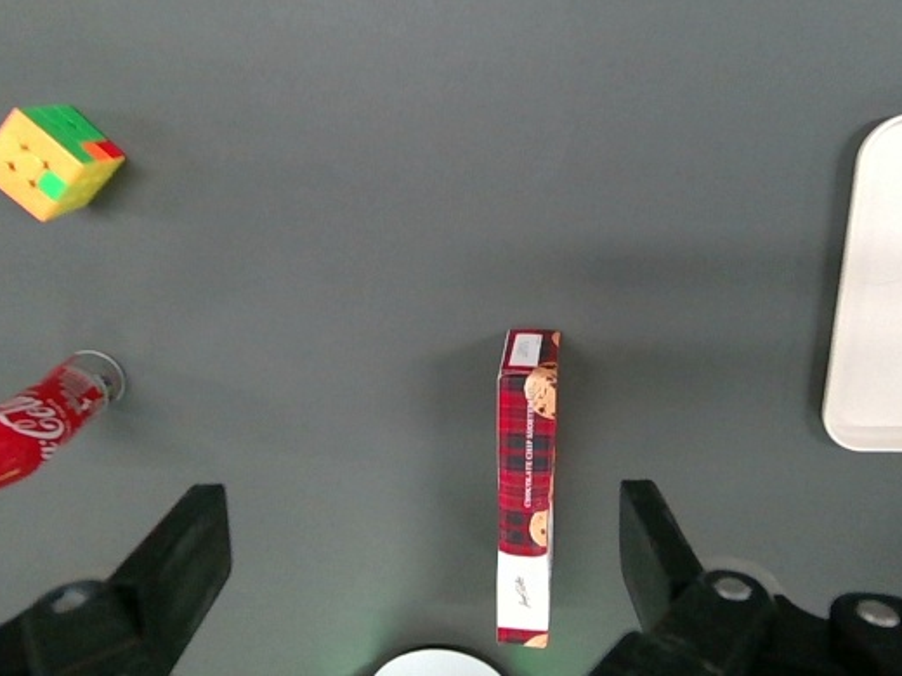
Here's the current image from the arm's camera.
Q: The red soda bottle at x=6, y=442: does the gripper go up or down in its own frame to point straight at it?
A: down
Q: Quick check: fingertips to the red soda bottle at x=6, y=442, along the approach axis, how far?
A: 268 millimetres
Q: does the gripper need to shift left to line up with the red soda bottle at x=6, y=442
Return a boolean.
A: true
